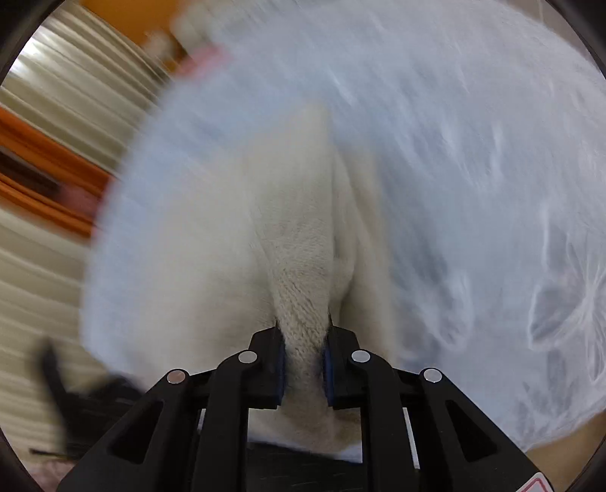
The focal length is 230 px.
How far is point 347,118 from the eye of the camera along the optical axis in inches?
9.25

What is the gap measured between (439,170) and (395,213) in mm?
59

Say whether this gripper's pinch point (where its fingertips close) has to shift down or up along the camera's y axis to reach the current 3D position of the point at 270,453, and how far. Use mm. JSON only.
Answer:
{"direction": "down", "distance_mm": 147}

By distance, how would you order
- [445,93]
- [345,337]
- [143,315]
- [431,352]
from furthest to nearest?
[143,315] → [445,93] → [431,352] → [345,337]

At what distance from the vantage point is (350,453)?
0.417 feet

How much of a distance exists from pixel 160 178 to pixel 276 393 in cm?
54.4

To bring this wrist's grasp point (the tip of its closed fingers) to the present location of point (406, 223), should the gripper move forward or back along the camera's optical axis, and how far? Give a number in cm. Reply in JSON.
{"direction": "forward", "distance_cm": 4.1}

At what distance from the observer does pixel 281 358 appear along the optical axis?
8.6 centimetres

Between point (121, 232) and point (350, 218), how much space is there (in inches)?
24.13

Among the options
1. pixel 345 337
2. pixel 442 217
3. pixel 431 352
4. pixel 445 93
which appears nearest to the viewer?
pixel 345 337

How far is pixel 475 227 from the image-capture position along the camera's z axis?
0.142 metres

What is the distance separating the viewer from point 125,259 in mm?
416

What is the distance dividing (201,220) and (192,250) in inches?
1.77

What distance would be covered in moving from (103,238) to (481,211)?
97.9cm

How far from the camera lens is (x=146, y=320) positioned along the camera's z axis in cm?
30.5

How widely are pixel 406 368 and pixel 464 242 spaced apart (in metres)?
0.100

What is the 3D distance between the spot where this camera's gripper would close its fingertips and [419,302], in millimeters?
82

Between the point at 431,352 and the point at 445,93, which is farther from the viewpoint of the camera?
the point at 445,93

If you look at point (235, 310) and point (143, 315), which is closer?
point (235, 310)

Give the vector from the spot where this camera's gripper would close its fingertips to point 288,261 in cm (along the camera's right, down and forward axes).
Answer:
(-1.0, -3.3, 0.2)

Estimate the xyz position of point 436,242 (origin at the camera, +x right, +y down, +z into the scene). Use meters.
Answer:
(0.098, -0.009, 0.155)

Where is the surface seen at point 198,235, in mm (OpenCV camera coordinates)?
(-141, -25, 291)

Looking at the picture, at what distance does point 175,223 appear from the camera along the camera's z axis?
1.106 feet

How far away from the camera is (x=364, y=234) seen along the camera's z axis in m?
0.180

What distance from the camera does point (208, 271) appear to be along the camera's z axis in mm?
257

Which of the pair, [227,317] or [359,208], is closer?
[359,208]

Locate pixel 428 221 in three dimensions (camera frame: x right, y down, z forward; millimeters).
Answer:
(96, -25, 162)
